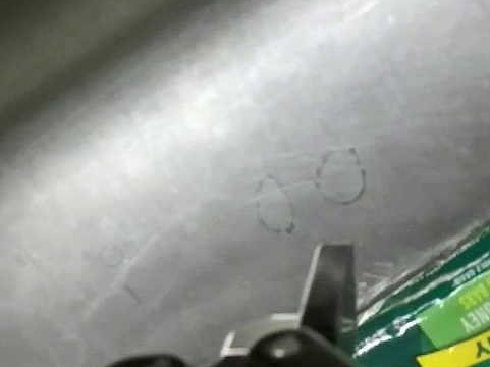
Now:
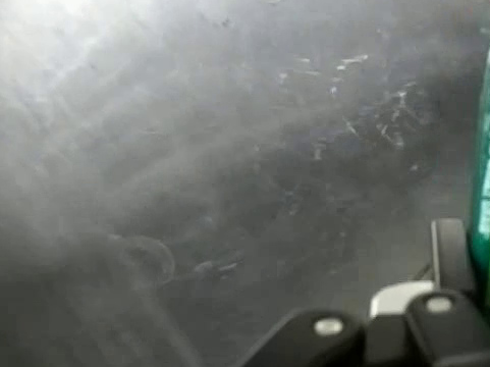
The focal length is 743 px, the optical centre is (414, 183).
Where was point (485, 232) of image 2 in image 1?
moved
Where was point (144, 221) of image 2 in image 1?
out of view
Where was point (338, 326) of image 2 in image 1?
on the gripper
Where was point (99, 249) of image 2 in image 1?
out of view
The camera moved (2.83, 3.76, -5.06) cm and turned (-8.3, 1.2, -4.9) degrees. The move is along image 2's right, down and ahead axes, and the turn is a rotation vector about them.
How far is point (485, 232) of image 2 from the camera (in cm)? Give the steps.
Match in image 1: it moved, so can't triangulate
Estimated depth ≈ 14.5 cm
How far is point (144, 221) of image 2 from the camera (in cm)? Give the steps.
Match in image 1: out of view, so can't triangulate
Estimated depth ≈ 31.2 cm
